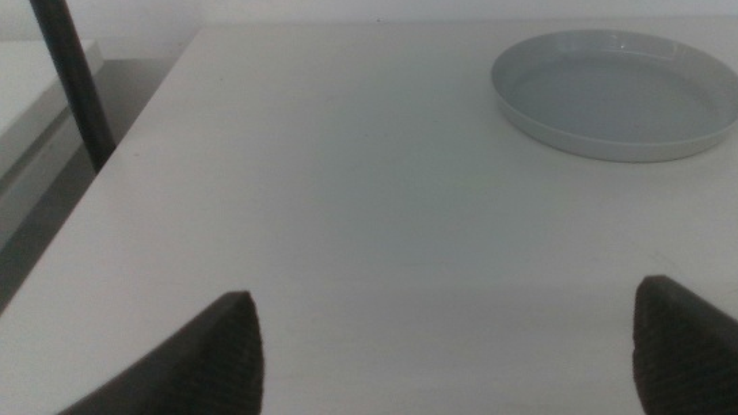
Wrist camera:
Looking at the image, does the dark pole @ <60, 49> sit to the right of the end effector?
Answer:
Nope.
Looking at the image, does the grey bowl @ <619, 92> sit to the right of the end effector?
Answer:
Yep.
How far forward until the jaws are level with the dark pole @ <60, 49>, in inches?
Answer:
Approx. 12 in.
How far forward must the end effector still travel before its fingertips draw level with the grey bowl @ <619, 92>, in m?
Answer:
Something like 0.38 m.
